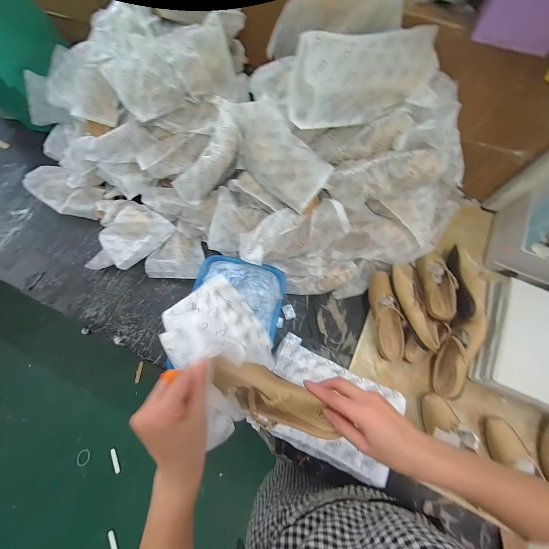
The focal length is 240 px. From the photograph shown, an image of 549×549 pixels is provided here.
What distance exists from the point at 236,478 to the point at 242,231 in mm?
1198

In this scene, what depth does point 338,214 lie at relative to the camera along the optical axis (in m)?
0.535

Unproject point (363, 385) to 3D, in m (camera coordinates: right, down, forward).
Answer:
(0.211, 0.261, 0.570)

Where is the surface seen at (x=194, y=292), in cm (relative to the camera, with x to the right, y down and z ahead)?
(-15.4, 3.5, 46.7)

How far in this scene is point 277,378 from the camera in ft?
1.086

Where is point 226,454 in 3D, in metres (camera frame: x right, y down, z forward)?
(-0.234, 0.884, 1.188)

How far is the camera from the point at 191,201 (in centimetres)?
66.2

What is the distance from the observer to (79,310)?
0.708 m

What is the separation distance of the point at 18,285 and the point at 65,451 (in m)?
1.111

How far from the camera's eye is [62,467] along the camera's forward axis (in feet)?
4.148

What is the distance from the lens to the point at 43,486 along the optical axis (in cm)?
120.9

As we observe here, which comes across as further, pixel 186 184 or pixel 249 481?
pixel 249 481

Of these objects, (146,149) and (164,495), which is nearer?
(164,495)

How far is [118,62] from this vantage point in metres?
0.545

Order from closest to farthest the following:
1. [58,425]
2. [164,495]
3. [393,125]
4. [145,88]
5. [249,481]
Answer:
1. [164,495]
2. [393,125]
3. [145,88]
4. [249,481]
5. [58,425]

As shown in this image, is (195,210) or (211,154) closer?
(211,154)

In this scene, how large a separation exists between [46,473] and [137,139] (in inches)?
66.97

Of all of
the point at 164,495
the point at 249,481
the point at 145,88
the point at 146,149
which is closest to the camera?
the point at 164,495

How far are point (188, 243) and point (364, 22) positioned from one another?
2.165 ft

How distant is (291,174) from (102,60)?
0.517 m

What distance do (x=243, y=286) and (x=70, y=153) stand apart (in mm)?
647

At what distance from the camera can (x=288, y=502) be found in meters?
0.492

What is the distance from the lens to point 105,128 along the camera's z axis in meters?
0.649
